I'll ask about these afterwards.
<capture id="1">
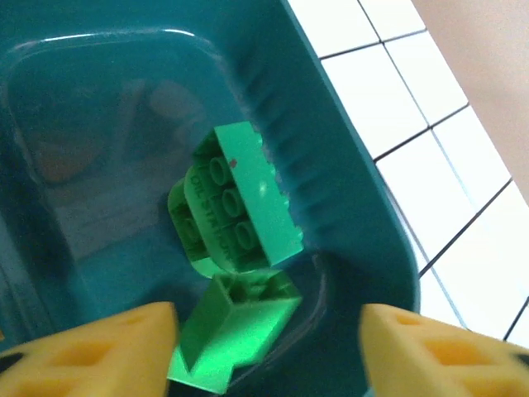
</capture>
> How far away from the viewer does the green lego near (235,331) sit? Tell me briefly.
Close to 12.2 cm.
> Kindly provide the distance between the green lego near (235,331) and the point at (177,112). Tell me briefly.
Close to 13.9 cm.
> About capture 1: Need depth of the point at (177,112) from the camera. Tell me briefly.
20.4 cm, roughly.
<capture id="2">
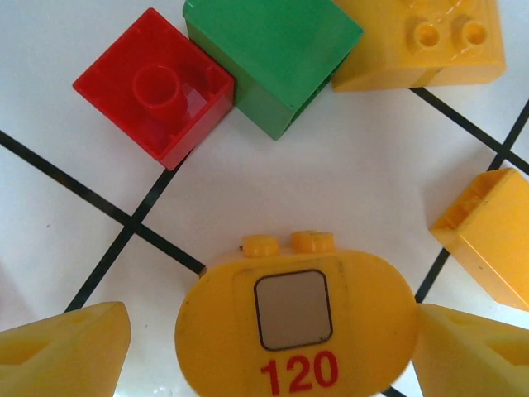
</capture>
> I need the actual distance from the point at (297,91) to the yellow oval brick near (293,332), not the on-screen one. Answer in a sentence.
I get 6.1 cm.
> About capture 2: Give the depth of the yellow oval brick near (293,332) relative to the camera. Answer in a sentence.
It's roughly 7.8 cm from the lens.
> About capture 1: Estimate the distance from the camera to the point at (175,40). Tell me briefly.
Looks like 21.3 cm.
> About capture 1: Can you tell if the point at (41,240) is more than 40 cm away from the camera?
Nope
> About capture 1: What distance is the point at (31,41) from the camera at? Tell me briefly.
Depth: 16.6 cm.
